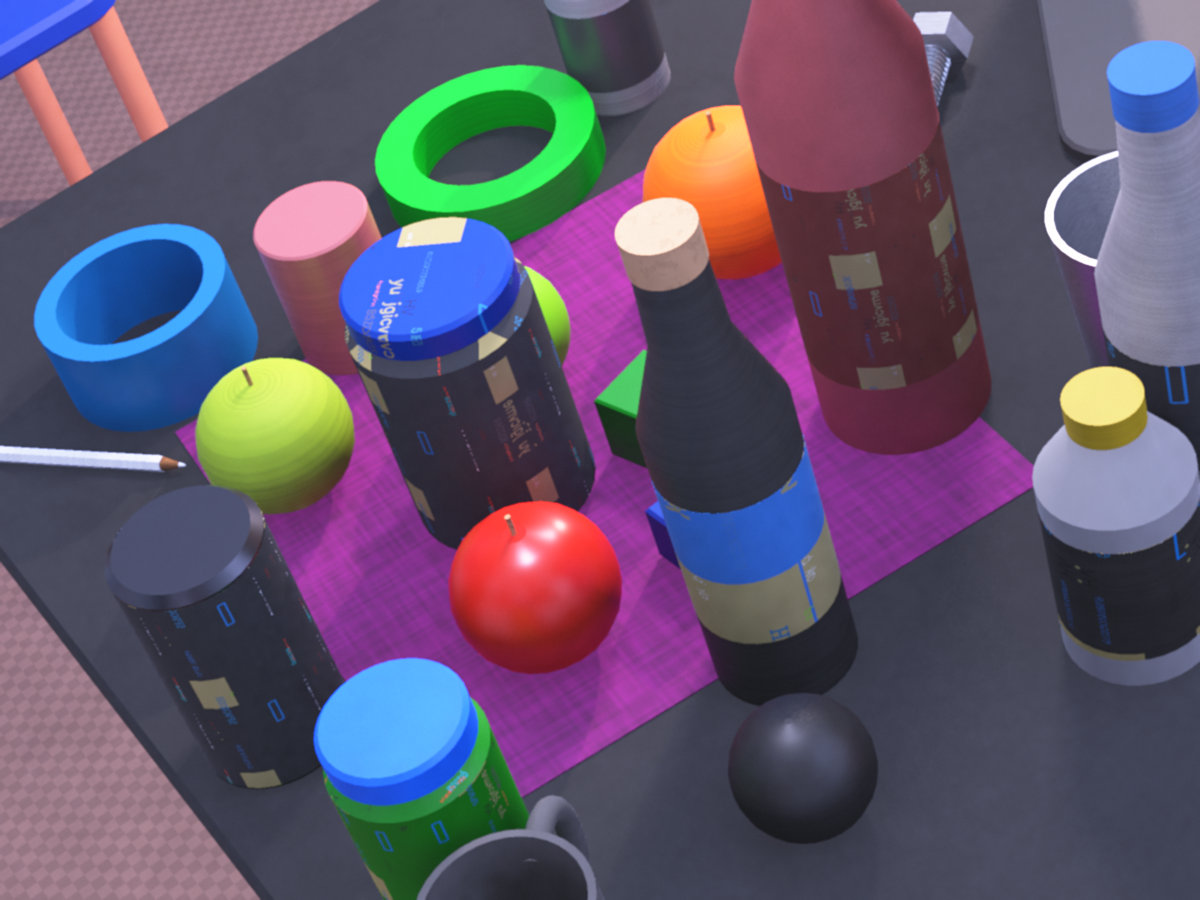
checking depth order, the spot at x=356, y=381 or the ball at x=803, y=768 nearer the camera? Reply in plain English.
That's the ball at x=803, y=768.
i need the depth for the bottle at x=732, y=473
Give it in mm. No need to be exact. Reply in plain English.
The camera is 962 millimetres from the bottle at x=732, y=473.
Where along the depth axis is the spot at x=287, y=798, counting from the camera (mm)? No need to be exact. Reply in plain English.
Somewhere near 1087 millimetres.
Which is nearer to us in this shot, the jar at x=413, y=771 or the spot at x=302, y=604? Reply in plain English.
The closer one is the jar at x=413, y=771.
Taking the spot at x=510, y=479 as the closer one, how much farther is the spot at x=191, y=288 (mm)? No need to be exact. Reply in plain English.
I'd say 204 millimetres.
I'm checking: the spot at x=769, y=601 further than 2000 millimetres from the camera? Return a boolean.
False
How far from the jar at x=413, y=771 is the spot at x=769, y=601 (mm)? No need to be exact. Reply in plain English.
Roughly 171 millimetres.
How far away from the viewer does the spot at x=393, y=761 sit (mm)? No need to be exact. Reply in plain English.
917 millimetres from the camera.
